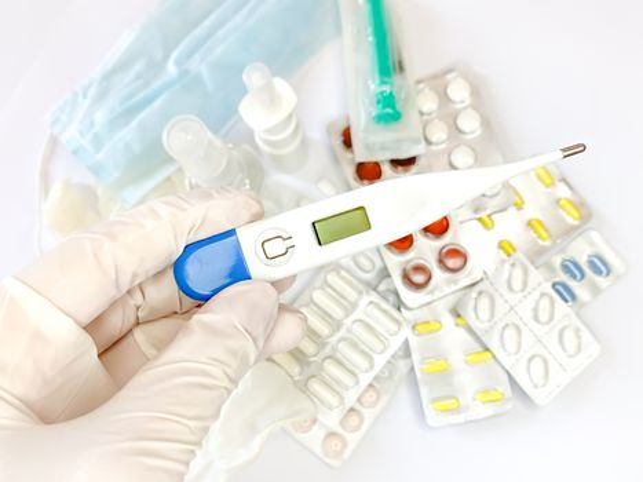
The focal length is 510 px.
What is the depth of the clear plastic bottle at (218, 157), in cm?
18.3
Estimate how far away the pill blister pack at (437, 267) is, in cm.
19.7
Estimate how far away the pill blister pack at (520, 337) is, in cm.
19.1
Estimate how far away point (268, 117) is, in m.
0.19
